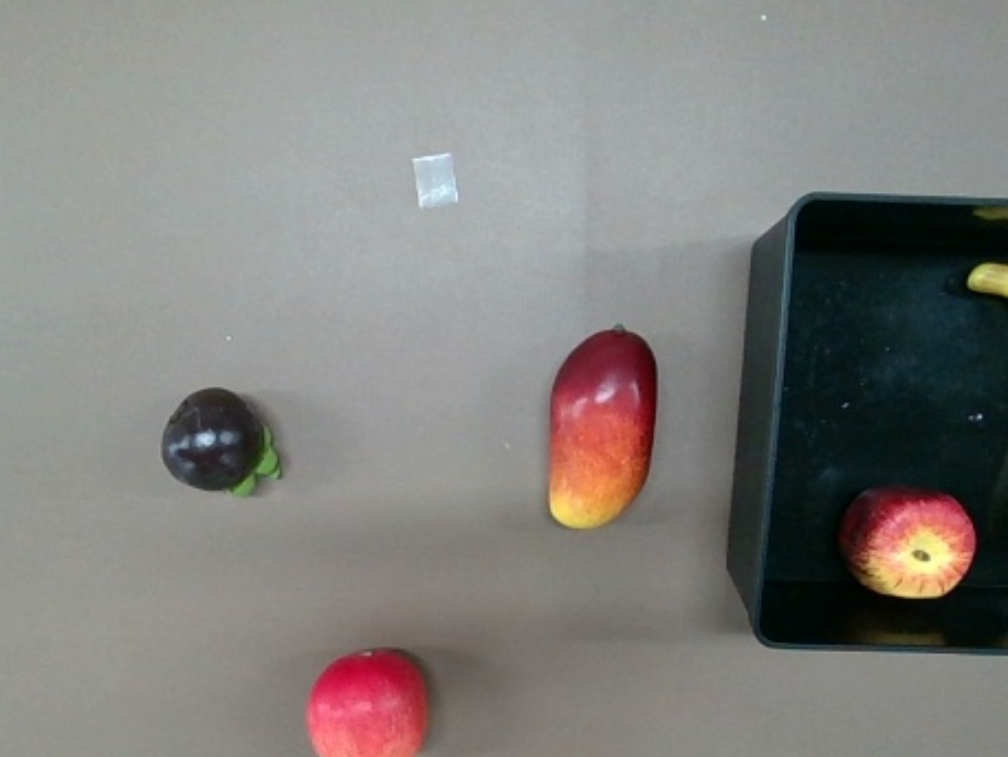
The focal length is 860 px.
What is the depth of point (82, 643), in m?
0.58
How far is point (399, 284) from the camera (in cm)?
52.9
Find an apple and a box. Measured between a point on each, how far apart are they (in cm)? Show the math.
Apple: at (907, 540), depth ~ 49.2 cm
Box: at (888, 375), depth ~ 53.4 cm
Gap across the image ~ 10.2 cm
Depth gap = 53.4 - 49.2 = 4.2 cm
Total distance = sqrt(gap across the image**2 + depth gap**2) = sqrt(10.2**2 + 4.2**2) = 11.0 cm
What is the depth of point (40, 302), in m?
0.54
